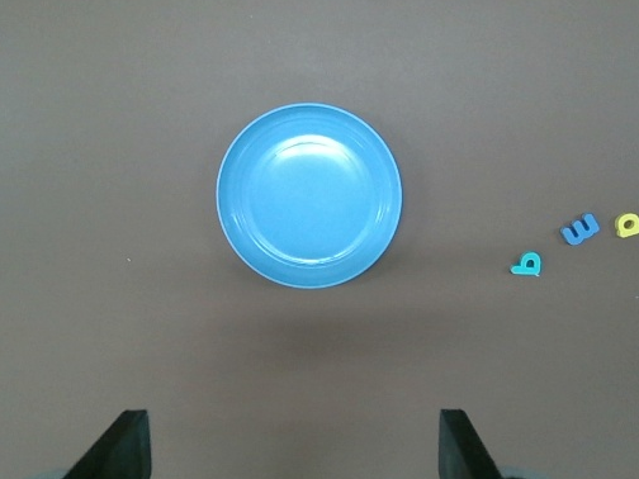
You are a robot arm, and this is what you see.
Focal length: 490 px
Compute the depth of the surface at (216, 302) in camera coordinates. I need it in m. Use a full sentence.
The surface at (216, 302) appears at a camera distance of 0.573 meters.
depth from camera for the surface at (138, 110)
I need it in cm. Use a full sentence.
The range from the camera to the surface at (138, 110) is 53.8 centimeters.
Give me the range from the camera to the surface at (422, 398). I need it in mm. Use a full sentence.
The camera sees the surface at (422, 398) at a depth of 583 millimeters.
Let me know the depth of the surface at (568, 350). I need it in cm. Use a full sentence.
From the lens, the surface at (568, 350) is about 56.5 centimeters away.
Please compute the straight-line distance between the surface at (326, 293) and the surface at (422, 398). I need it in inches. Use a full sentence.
The segment joining the surface at (326, 293) and the surface at (422, 398) has a length of 6.8 inches.
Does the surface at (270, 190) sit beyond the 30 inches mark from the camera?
No.
